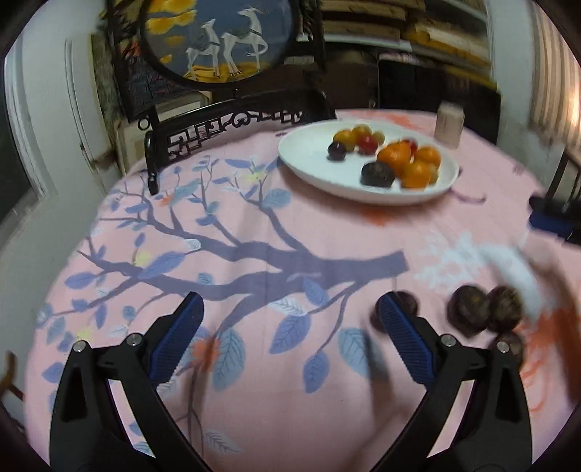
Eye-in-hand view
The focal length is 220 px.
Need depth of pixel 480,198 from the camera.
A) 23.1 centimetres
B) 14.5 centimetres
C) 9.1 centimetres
A) 23.1 centimetres
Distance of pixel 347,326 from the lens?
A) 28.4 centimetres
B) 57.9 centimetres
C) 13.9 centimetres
C) 13.9 centimetres
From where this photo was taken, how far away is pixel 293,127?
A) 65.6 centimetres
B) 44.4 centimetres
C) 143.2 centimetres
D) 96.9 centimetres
B) 44.4 centimetres
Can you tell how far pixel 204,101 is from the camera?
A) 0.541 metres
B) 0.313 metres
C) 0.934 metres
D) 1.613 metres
C) 0.934 metres
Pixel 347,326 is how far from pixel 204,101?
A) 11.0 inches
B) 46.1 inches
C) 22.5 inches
B) 46.1 inches
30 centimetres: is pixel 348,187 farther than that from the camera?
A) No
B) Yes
A) No
